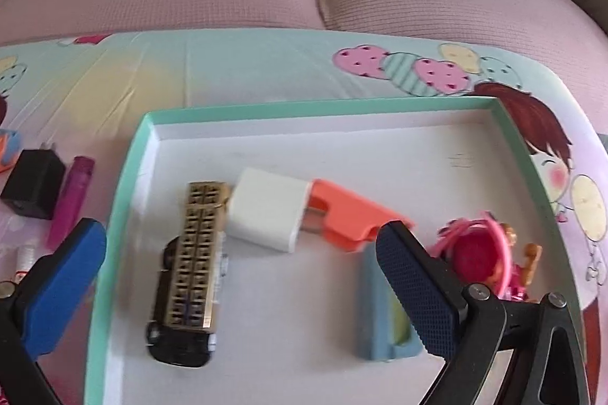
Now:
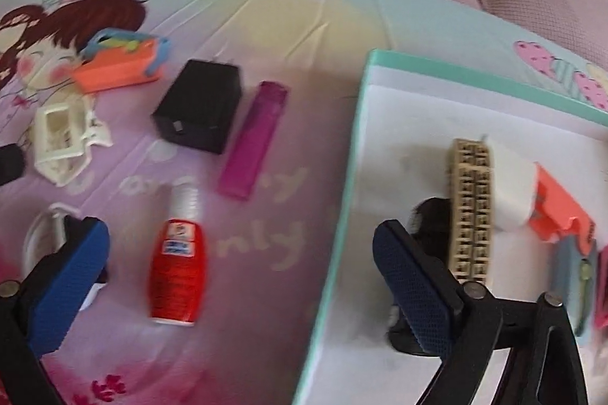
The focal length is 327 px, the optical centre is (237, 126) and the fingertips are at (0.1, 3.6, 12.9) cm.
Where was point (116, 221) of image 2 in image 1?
out of view
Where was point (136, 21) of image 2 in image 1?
[0, 117]
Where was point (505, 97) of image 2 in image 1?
[293, 119]
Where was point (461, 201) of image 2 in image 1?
[184, 237]
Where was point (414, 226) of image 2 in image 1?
[163, 259]
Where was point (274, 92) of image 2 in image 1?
[83, 164]
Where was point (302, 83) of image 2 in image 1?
[107, 152]
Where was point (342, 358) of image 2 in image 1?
[141, 367]
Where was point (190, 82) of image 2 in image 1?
[21, 169]
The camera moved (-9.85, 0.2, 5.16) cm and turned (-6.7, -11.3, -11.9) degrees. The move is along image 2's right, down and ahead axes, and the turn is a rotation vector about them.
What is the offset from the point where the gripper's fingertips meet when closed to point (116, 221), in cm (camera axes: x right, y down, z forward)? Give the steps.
Match in image 1: out of view, so can't triangulate
Depth ≈ 17.3 cm
Right of the camera ≈ -7.0 cm
Down from the camera ≈ 5.4 cm
From the fingertips = (right, down, depth) - fingertips = (-7.0, 5.4, 17.3) - (0.1, 3.6, 12.9) = (-7.1, 1.8, 4.4) cm
Between the fingers? no
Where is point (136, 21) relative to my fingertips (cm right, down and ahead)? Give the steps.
Match in image 1: (0, 117)
Lens distortion: too large to triangulate
Depth ≈ 28.2 cm
Right of the camera ≈ -9.4 cm
Down from the camera ≈ -9.8 cm
From the fingertips = (right, down, depth) - fingertips = (-9.4, -9.8, 28.2) - (0.1, 3.6, 12.9) = (-9.5, -13.4, 15.3) cm
Between the fingers? no
